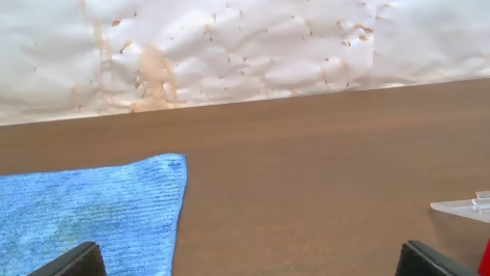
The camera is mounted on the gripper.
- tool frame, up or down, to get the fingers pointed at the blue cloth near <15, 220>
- down
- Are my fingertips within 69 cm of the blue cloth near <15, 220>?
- yes
